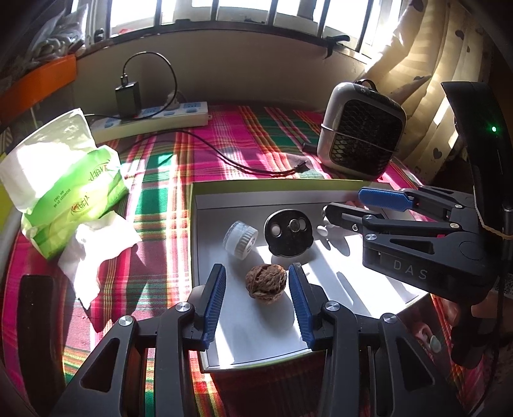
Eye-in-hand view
To pick up the brown walnut, how wide is it across? [cm] Leave out the unit.
=> 3
Length of the straight line joining the white power strip at (151, 119) and the white ribbed cap at (241, 239)? [cm] Leave out the unit.
=> 29
Estimate the distance from the camera to the brown walnut. [cm] Leave out the unit.
=> 13
Compare the depth of the small heater fan and the white ribbed cap; which is closer to the camera?
=> white ribbed cap
Which is at less depth: the screw or the white power strip?
=> screw
